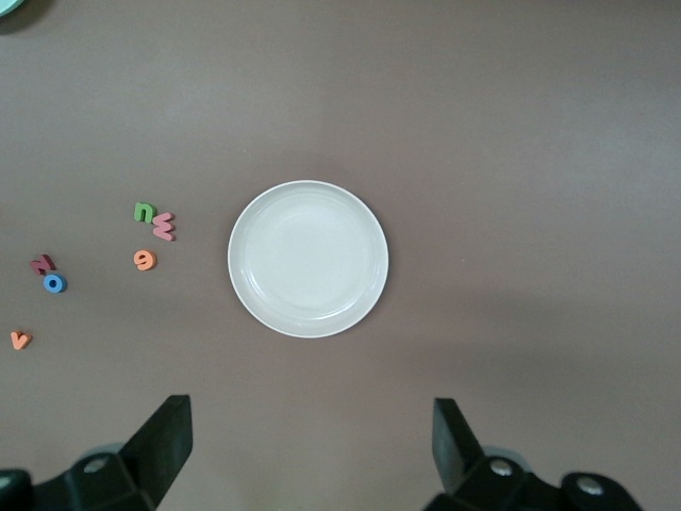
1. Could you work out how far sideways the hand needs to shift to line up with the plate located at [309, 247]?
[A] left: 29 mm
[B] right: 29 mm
A
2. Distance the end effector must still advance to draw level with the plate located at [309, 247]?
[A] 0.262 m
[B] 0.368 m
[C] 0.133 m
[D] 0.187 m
B
